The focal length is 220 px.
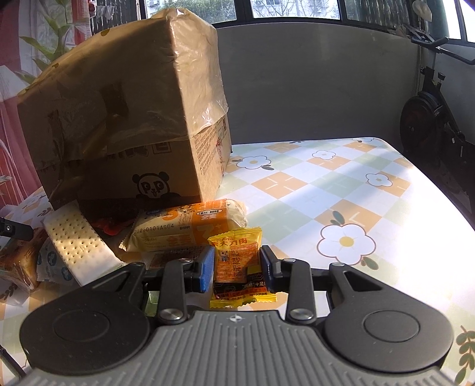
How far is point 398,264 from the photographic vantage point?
0.487 feet

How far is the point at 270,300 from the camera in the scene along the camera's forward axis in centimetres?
12.4

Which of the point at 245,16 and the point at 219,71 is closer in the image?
the point at 219,71

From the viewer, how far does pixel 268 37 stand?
1143 millimetres

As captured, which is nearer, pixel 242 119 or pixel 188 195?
pixel 188 195

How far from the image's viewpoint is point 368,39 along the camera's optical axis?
3.434ft

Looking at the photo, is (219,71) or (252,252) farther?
(219,71)

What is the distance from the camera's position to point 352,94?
1278mm

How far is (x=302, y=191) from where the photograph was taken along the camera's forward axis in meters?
0.271

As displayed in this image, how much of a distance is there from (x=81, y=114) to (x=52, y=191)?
0.167m

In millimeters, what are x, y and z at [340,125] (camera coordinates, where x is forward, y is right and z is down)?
(1415, 752, -508)

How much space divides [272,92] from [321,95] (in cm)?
33.8

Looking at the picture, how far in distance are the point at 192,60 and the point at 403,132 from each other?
1.650m

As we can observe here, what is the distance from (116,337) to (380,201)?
0.910 feet

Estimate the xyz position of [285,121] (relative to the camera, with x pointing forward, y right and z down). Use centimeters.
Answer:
(144.4, 33.8, -51.7)

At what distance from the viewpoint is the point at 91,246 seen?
17.6 centimetres

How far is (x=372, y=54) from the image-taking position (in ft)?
3.606

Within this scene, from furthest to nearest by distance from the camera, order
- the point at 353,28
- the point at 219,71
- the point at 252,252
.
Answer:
the point at 353,28 → the point at 219,71 → the point at 252,252

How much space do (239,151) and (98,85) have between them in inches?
11.64

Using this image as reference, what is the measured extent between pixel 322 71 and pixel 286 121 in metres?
0.449

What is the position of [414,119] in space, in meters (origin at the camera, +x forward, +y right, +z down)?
(1.039, 1.179, -0.508)

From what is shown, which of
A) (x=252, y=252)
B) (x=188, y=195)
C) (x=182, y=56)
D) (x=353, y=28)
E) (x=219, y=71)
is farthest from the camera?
(x=353, y=28)

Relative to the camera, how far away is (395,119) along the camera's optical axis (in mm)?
1310
